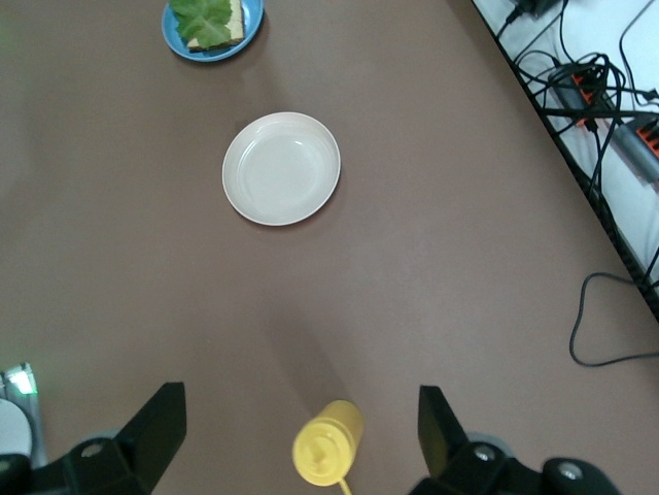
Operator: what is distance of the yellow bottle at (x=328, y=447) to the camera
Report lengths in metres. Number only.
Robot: 0.404
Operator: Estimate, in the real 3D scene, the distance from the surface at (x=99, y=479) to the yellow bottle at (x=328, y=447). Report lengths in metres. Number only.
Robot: 0.346
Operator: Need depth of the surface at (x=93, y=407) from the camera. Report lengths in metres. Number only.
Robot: 0.628
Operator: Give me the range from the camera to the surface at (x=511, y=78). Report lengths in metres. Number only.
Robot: 0.650
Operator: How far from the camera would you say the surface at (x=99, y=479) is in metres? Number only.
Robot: 0.095
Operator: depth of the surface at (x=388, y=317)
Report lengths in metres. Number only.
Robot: 0.589
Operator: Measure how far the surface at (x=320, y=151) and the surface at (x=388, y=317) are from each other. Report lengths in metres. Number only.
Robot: 0.291
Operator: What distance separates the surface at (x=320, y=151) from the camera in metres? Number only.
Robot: 0.661
